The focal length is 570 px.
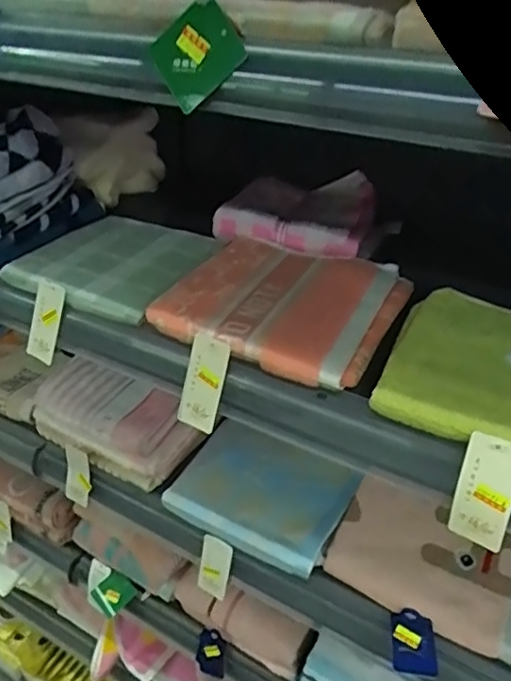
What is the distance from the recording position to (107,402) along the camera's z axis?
2.231 ft

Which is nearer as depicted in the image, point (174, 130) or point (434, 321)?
point (434, 321)

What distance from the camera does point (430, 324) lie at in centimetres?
46.9

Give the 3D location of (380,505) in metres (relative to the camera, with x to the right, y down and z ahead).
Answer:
(0.138, 0.181, 0.630)

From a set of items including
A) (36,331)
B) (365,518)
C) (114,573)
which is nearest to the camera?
(36,331)

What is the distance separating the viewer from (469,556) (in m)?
0.57

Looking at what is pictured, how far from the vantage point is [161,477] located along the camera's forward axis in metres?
0.67

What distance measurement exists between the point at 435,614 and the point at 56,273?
1.611ft

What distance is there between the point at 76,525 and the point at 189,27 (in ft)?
2.49

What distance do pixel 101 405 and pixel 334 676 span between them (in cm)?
41.6

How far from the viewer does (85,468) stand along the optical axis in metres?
0.70

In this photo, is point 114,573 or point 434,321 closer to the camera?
point 434,321

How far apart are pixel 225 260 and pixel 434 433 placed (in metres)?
0.27

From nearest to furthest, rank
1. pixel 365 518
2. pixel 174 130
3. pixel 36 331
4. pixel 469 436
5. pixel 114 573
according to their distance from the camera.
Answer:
pixel 469 436
pixel 36 331
pixel 365 518
pixel 174 130
pixel 114 573

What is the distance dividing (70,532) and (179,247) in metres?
0.53

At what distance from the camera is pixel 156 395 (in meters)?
0.68

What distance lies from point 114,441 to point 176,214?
32.2cm

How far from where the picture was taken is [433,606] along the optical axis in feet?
1.76

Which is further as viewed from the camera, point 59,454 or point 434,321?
point 59,454

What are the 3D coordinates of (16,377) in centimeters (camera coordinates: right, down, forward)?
(-33.6, 5.2, 79.9)

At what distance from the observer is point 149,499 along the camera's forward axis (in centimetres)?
67.3

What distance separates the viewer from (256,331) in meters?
0.47

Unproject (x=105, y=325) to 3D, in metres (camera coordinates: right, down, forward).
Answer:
(-0.140, -0.014, 0.531)
